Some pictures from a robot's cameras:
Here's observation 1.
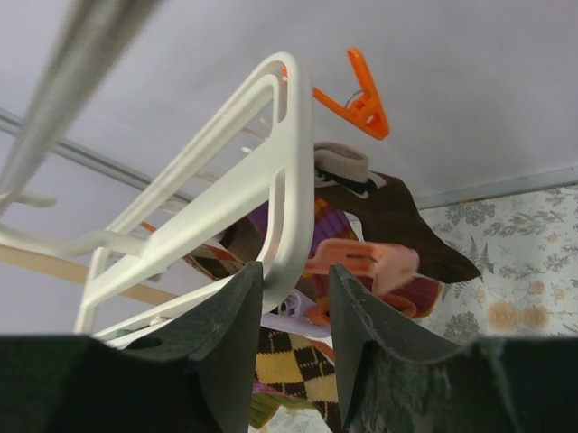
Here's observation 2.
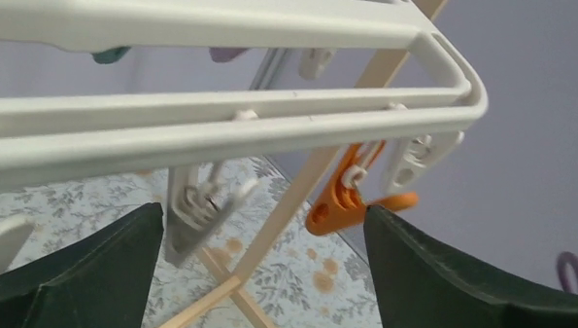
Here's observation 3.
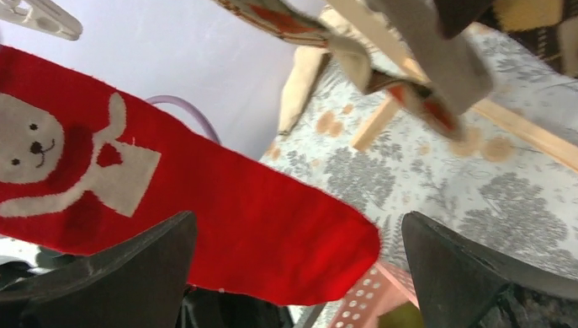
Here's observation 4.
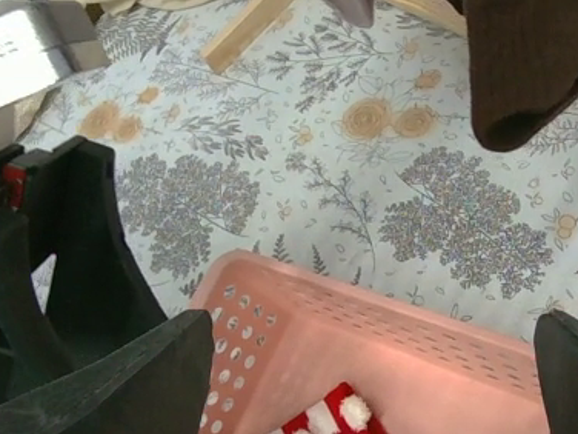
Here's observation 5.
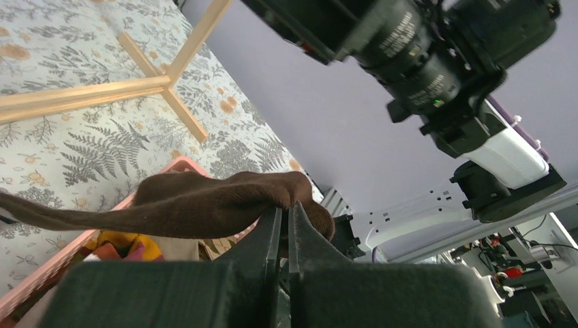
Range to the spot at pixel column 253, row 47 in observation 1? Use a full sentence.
The camera is separated from the spot at pixel column 253, row 47 in observation 1 by 17.7 in.
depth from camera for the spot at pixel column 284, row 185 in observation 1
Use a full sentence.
The distance from the camera to the spot at pixel column 284, row 185 in observation 1 is 6.6 in.
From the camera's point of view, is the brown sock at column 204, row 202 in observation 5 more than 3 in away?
yes
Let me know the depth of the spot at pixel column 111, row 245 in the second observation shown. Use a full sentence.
The image puts the spot at pixel column 111, row 245 in the second observation shown at a depth of 4.0 in.
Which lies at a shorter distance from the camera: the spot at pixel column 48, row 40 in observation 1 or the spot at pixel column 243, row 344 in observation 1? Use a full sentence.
Comparing how far the spot at pixel column 48, row 40 in observation 1 and the spot at pixel column 243, row 344 in observation 1 are from the camera, the nearer is the spot at pixel column 243, row 344 in observation 1.
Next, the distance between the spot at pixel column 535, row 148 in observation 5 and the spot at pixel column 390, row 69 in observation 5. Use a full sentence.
Taking depth into account, the spot at pixel column 535, row 148 in observation 5 and the spot at pixel column 390, row 69 in observation 5 are 11.3 in apart.
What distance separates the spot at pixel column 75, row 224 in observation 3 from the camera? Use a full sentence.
The range from the camera to the spot at pixel column 75, row 224 in observation 3 is 7.2 in.
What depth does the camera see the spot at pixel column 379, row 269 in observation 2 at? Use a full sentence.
From the lens, the spot at pixel column 379, row 269 in observation 2 is about 5.3 in away.
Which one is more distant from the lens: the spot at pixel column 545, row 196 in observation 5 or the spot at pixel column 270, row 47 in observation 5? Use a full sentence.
For the spot at pixel column 545, row 196 in observation 5 versus the spot at pixel column 270, row 47 in observation 5, the deeper object is the spot at pixel column 270, row 47 in observation 5.
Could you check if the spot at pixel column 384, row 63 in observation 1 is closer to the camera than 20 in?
yes
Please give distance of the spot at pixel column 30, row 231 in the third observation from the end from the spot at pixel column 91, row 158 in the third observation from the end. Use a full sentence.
Measured in 3D, the distance from the spot at pixel column 30, row 231 in the third observation from the end to the spot at pixel column 91, row 158 in the third observation from the end is 1.7 in.
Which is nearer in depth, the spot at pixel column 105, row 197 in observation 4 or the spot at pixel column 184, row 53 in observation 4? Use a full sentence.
Between the spot at pixel column 105, row 197 in observation 4 and the spot at pixel column 184, row 53 in observation 4, the one more in the foreground is the spot at pixel column 105, row 197 in observation 4.
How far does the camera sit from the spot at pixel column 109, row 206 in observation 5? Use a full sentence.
The spot at pixel column 109, row 206 in observation 5 lies at roughly 16.2 in from the camera.
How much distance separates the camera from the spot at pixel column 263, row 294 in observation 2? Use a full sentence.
Relative to the camera, the spot at pixel column 263, row 294 in observation 2 sits at a depth of 24.8 in.
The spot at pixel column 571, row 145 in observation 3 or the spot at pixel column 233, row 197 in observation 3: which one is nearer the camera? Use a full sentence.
When the spot at pixel column 571, row 145 in observation 3 and the spot at pixel column 233, row 197 in observation 3 are compared by distance to the camera, the closer is the spot at pixel column 233, row 197 in observation 3.
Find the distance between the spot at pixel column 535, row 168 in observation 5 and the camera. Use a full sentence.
Looking through the camera, the spot at pixel column 535, row 168 in observation 5 is about 14.8 in away.
